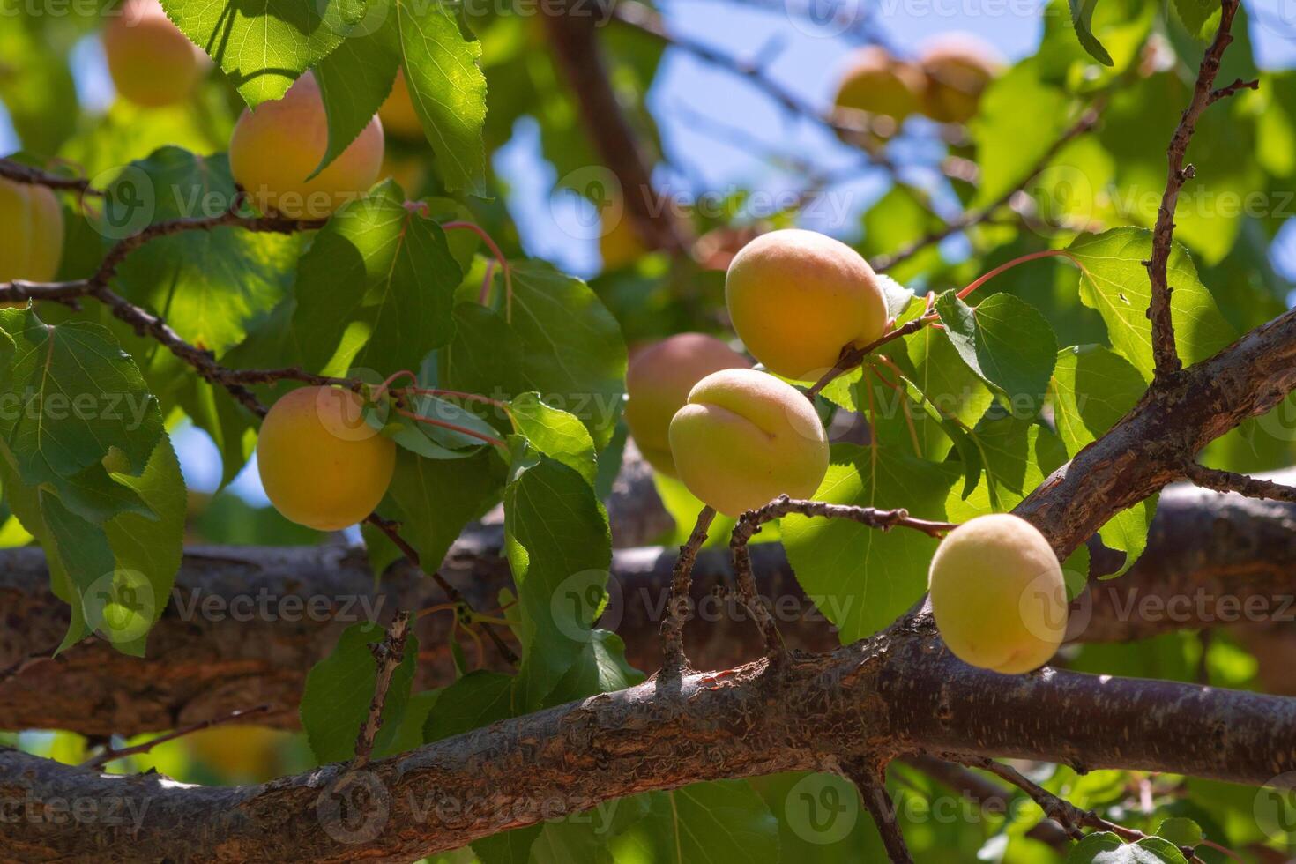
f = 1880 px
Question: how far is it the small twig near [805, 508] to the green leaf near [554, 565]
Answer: 0.114 m

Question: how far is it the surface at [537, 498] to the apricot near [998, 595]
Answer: 0.174 m

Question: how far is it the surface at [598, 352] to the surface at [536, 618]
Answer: 0.141 m

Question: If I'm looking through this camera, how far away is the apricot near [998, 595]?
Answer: 0.458 m

